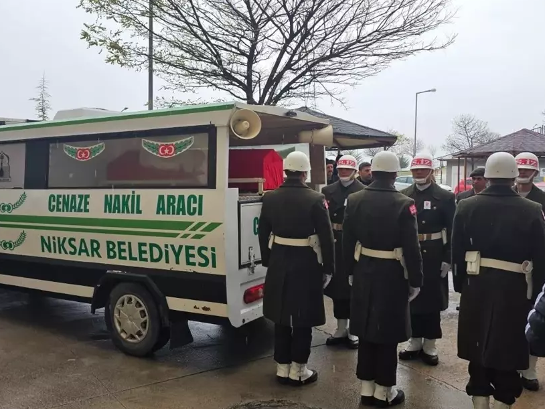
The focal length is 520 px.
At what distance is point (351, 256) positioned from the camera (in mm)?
4314

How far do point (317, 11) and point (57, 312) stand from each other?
26.7ft

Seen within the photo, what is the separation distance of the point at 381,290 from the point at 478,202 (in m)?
0.99

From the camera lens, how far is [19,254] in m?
6.04

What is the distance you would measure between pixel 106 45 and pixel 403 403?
1013cm

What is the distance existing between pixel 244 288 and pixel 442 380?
1961 millimetres

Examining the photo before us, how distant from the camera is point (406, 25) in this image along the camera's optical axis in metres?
11.3

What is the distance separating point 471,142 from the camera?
51.7 meters

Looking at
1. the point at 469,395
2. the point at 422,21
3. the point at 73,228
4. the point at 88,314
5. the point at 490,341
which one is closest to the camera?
the point at 490,341

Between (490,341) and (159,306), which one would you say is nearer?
(490,341)

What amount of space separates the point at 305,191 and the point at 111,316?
247 centimetres

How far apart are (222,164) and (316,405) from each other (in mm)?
2153

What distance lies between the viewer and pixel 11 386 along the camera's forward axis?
176 inches

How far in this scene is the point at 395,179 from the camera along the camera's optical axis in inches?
174

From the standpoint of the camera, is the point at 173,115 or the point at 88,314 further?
the point at 88,314

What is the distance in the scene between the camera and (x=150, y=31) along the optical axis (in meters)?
11.0

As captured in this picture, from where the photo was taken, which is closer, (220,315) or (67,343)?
(220,315)

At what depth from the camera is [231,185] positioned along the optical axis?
5.79 m

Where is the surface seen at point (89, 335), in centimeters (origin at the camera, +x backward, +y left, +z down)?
(-590, 213, 153)

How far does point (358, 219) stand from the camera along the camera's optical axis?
4.17 meters

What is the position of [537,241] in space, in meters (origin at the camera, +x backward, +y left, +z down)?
(-3.48, -1.74, 0.24)

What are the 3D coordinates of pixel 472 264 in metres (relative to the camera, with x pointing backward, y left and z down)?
(-3.64, -1.38, 0.41)

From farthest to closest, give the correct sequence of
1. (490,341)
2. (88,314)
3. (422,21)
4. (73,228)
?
1. (422,21)
2. (88,314)
3. (73,228)
4. (490,341)
